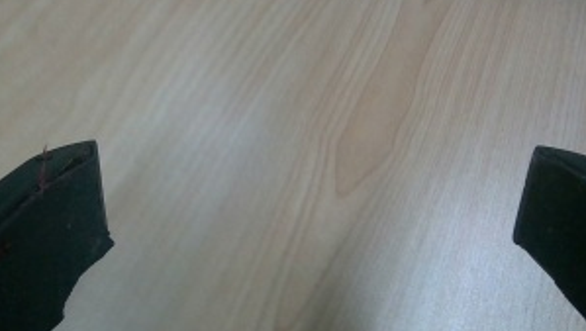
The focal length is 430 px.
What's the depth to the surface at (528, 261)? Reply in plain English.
In camera coordinates, the surface at (528, 261) has a depth of 169 mm.
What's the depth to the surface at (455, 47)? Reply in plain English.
In camera coordinates, the surface at (455, 47) has a depth of 218 mm.
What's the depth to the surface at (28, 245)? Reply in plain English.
In camera coordinates, the surface at (28, 245) has a depth of 64 mm.
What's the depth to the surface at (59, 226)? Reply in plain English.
In camera coordinates, the surface at (59, 226) has a depth of 72 mm.
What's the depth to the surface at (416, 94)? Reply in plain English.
In camera coordinates, the surface at (416, 94) has a depth of 203 mm.
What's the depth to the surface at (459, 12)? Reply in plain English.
In camera coordinates, the surface at (459, 12) has a depth of 230 mm.
